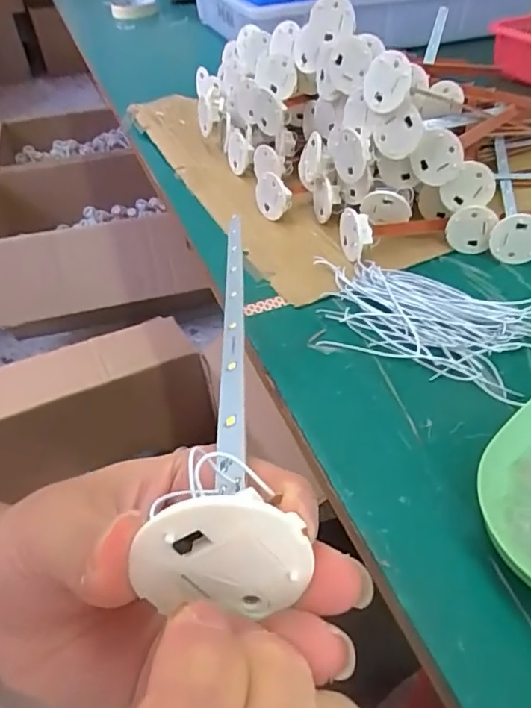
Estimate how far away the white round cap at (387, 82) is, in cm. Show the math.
Edge pixels: (387, 50), (387, 113)
Physical size ≈ 4.5 cm
Apparent size = 113 − 50 = 63 px
Focal length ≈ 550 px
Distance = focal length × physical size / apparent size = 550 × 4.5 / 63 = 39.3 cm
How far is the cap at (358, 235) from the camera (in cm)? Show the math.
Edge pixels: (350, 208), (354, 263)
Physical size ≈ 4.2 cm
Apparent size = √((354 − 350)² + (263 − 208)²) = 55 px
Distance = focal length × physical size / apparent size = 550 × 4.2 / 55 = 42.0 cm
